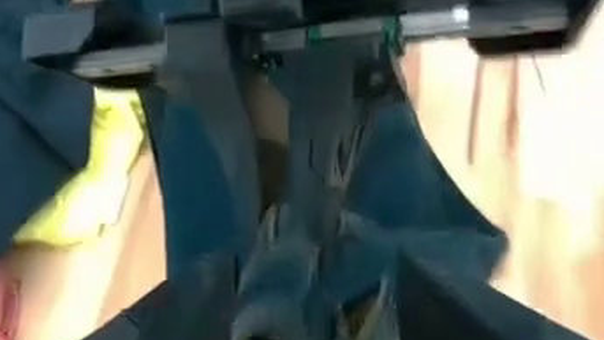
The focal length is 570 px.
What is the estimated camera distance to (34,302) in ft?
1.45

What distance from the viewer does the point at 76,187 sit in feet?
1.55

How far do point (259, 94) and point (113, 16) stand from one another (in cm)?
6.0

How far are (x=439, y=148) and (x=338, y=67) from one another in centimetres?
33.8

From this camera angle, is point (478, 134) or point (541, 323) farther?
point (478, 134)

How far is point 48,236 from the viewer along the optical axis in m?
0.46

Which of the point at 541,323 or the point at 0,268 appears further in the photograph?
the point at 0,268

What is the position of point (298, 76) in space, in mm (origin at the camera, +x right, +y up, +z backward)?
(-2, 30, -183)

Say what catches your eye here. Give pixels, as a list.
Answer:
- bunched denim (279, 305)

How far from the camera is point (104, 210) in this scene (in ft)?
1.55

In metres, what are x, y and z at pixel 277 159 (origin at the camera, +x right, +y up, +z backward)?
(-0.008, 0.003, -0.186)

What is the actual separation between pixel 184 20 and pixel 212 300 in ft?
0.40

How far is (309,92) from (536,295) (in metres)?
0.33

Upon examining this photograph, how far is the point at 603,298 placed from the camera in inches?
17.05

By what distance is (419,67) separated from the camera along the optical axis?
536 millimetres

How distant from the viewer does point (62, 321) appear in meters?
0.43

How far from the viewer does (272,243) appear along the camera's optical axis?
0.17 m

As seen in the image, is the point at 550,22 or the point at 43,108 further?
the point at 43,108
